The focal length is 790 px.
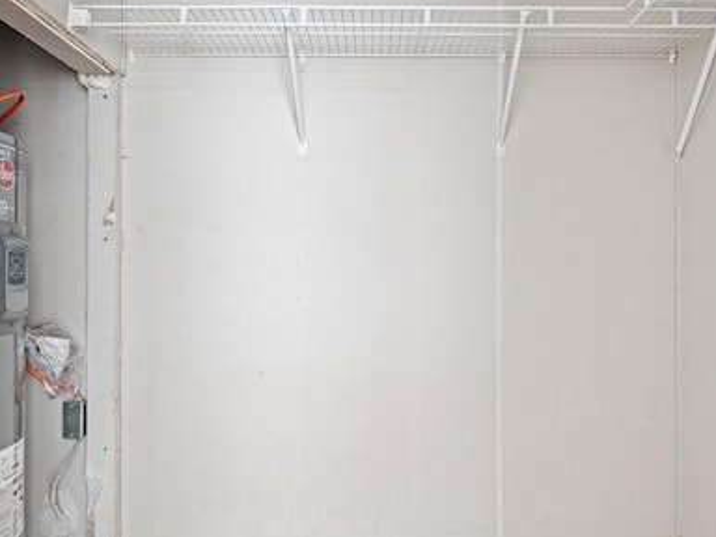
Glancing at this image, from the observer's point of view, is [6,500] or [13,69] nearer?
[6,500]

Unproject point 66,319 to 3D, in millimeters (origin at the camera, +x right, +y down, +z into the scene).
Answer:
(-865, 153, 2377)

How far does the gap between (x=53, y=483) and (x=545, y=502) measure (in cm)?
147

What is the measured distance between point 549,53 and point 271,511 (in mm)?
1627

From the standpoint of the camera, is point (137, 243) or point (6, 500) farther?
point (137, 243)

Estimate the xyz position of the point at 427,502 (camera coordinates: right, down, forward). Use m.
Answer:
(0.21, 0.71, 2.38)

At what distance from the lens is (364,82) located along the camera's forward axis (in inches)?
95.1

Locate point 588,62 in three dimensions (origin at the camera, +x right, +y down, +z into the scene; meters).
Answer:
(0.70, -0.62, 2.39)

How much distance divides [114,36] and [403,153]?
3.01 ft

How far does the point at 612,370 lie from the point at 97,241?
1.60m

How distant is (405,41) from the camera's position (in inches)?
91.9

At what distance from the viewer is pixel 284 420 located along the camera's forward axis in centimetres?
241

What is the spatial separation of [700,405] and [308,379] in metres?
1.14

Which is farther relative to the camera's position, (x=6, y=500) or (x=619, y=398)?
(x=619, y=398)

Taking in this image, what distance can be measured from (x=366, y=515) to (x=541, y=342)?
2.47ft

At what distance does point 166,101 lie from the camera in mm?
2440

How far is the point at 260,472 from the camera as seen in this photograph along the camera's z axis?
2404 mm

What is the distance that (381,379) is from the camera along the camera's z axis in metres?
2.40

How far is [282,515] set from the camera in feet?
7.88

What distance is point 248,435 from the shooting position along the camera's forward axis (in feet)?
7.91

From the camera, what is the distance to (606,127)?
2388 millimetres
